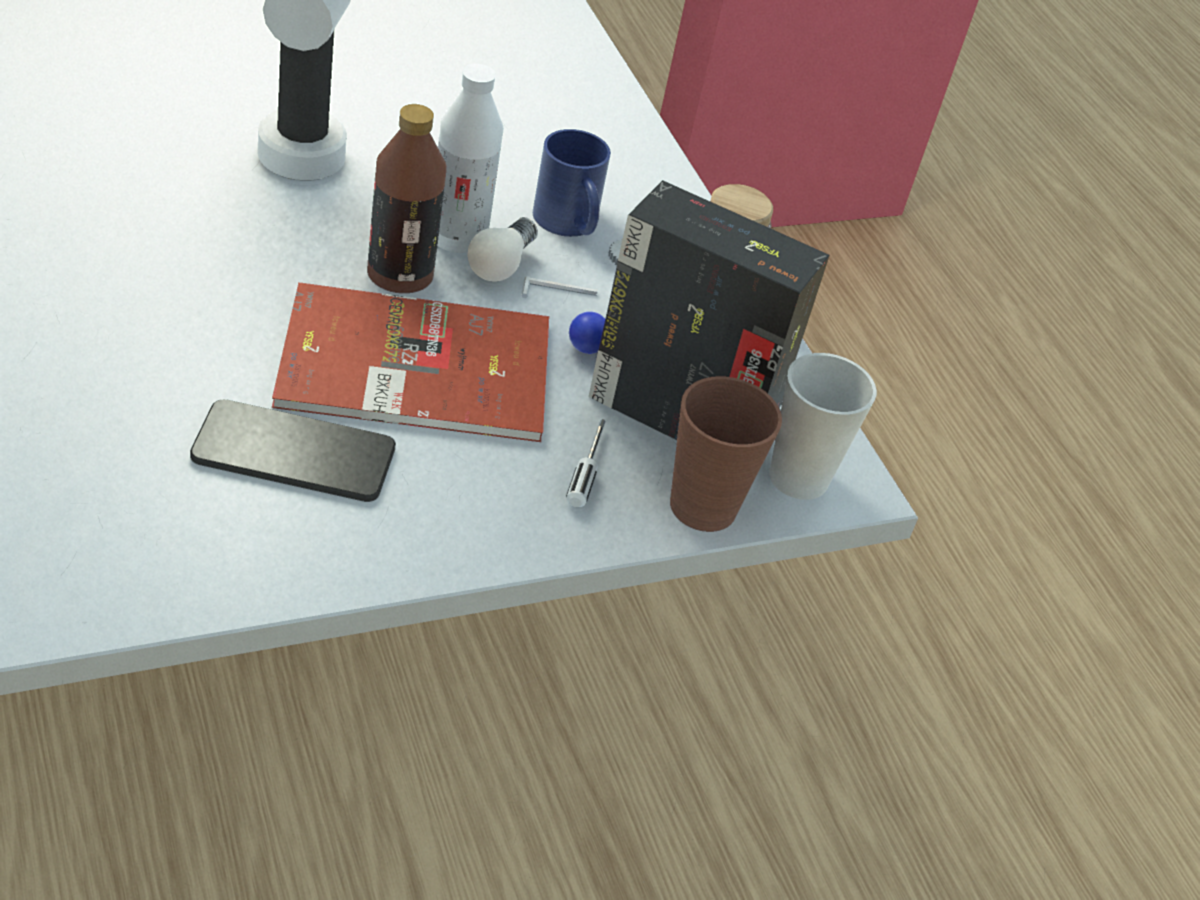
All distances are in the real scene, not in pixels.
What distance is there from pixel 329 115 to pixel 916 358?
1.411 m

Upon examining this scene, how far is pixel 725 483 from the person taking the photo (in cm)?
134.3

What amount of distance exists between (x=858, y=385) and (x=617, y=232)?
37.2 centimetres

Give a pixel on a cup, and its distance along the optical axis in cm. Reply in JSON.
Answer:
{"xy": [715, 464], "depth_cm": 132.7}

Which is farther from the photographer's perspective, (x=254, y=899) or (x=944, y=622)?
(x=944, y=622)

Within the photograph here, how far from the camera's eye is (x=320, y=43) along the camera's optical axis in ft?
5.058

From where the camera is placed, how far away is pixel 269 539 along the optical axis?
130.8 cm

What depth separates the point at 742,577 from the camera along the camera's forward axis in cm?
237.2

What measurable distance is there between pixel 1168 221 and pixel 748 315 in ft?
7.064

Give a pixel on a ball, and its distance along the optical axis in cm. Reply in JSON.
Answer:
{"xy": [586, 332], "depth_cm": 150.4}

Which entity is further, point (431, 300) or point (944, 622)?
point (944, 622)

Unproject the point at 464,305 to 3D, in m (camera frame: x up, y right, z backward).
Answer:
(0.133, -0.125, -1.534)

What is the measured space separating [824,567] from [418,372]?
1097 mm

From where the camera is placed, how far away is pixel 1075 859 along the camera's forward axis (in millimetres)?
2117

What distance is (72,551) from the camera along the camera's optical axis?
1.267 metres

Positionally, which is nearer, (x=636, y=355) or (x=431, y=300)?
(x=636, y=355)

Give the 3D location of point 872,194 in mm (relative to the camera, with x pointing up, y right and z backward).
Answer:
(465, 495, -3025)

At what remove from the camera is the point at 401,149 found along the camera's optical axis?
145.8cm

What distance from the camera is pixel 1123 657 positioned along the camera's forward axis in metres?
2.383
